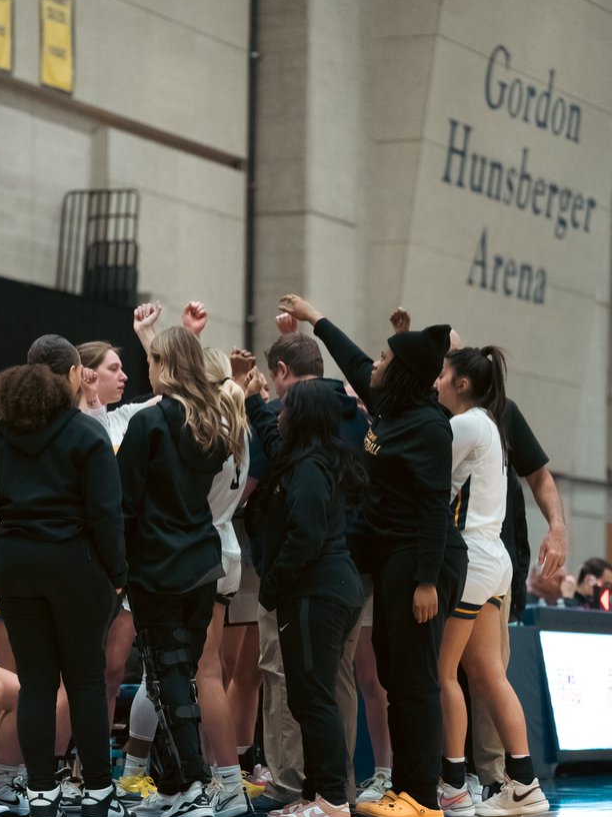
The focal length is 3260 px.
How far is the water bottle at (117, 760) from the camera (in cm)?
1757.8
